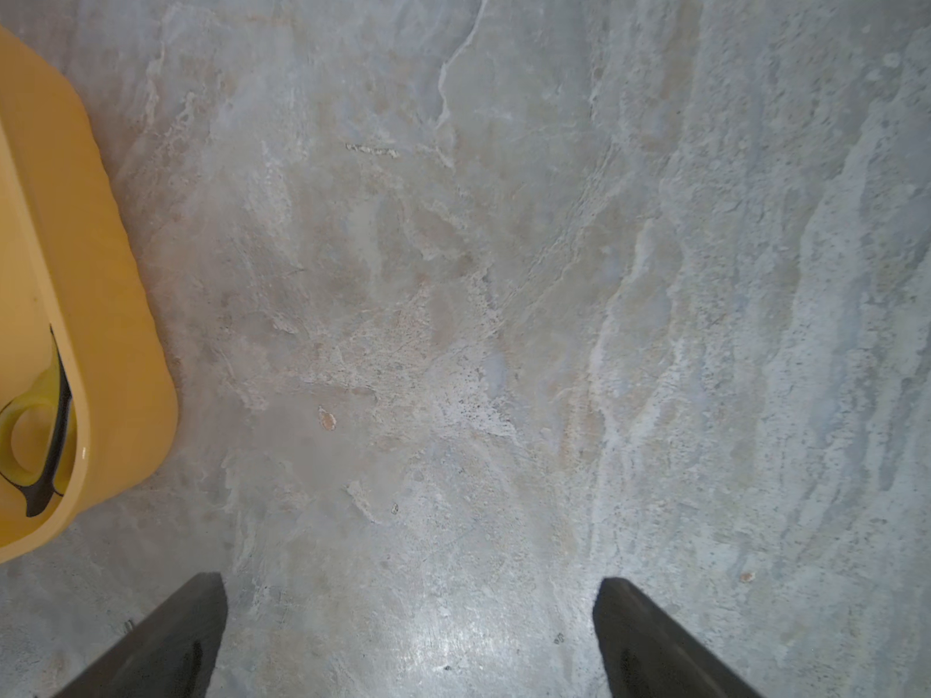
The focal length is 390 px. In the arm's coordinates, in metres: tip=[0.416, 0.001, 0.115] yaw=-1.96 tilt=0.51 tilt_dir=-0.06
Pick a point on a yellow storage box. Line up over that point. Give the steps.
Yellow storage box: at (0, 257)
Spot straight below the gripper: (449, 480)
Gap right in the image ≈ -0.269 m
Gap up in the image ≈ 0.112 m
Image right, in the arm's axes = (cos(yaw), sin(yaw)) = (cos(-1.96), sin(-1.96)) = (-0.379, -0.925)
Image up, in the arm's axes = (-sin(yaw), cos(yaw)) = (0.925, -0.379)
Move = gap right × image right + gap up × image up = -0.269 × (-0.379, -0.925) + 0.112 × (0.925, -0.379) = (0.206, 0.206) m
New position = tip + move = (0.416, 0.001) + (0.206, 0.206) = (0.622, 0.207) m
Distance to move = √(0.206² + 0.206²) = 0.291 m
Lined up already (within 0.02 m)? 0.291 ≥ 0.02, so no
